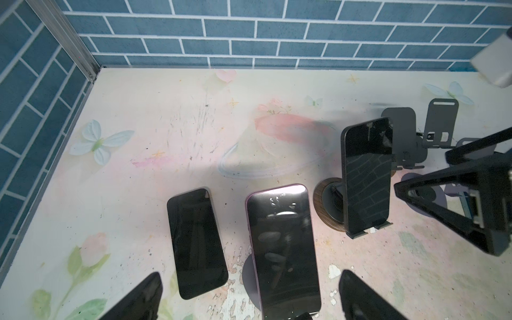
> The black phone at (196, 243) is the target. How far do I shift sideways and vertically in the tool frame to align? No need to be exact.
8 centimeters left, then 13 centimeters down
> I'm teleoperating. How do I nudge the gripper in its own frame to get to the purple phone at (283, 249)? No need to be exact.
4 centimeters right, then 7 centimeters down, then 8 centimeters forward
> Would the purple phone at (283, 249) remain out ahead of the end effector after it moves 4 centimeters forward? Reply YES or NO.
YES
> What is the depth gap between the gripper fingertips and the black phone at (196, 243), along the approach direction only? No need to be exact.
around 15 centimeters
